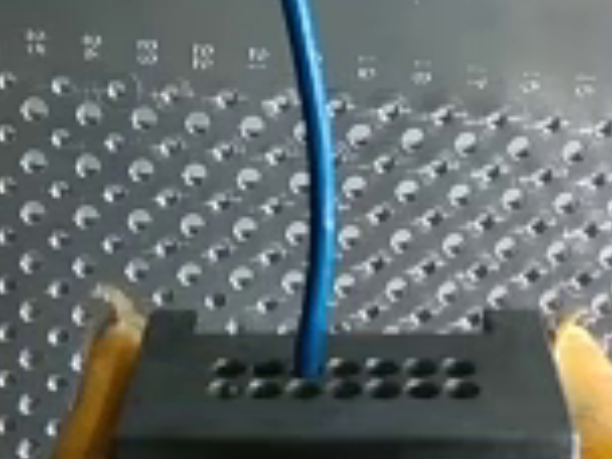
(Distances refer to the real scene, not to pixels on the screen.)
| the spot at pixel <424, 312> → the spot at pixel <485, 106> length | 8.5 cm. |
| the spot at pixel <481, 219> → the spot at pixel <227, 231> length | 9.7 cm. |
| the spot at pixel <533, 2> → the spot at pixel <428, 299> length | 12.0 cm. |
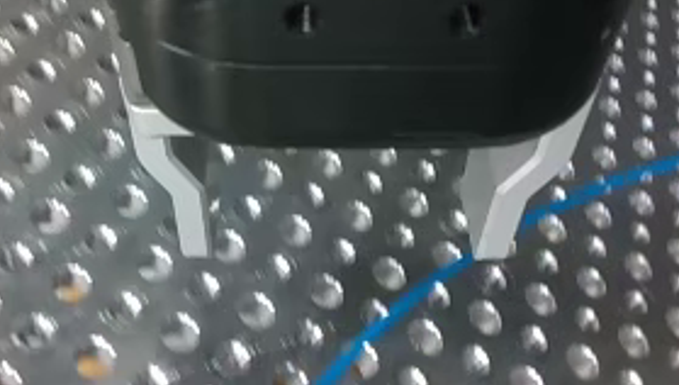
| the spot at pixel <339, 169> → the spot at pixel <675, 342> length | 10.8 cm. |
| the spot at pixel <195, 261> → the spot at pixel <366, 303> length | 4.5 cm. |
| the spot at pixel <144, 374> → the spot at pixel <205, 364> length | 1.4 cm. |
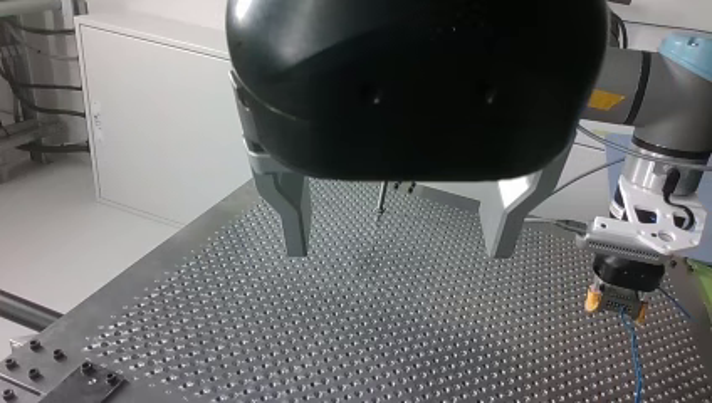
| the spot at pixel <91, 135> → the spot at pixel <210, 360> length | 166.0 cm. |
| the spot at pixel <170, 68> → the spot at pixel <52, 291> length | 81.4 cm. |
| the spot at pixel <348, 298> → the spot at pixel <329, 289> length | 2.9 cm. |
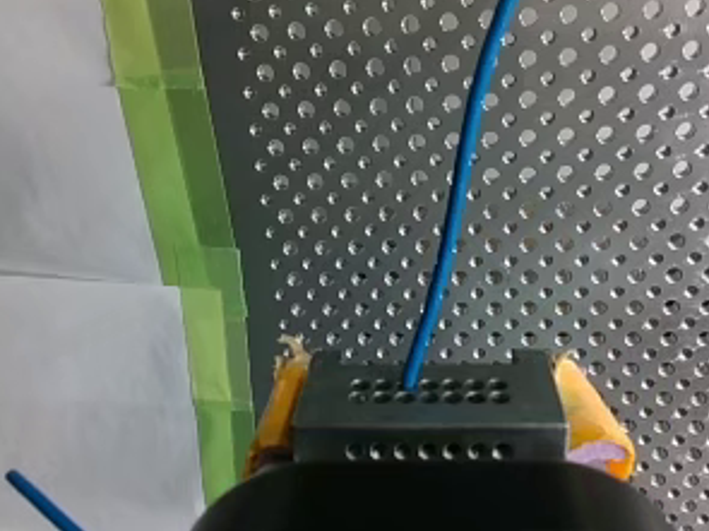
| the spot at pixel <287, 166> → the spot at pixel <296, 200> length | 2.0 cm. |
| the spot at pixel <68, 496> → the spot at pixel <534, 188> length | 41.2 cm. |
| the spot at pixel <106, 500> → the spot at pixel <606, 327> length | 38.1 cm. |
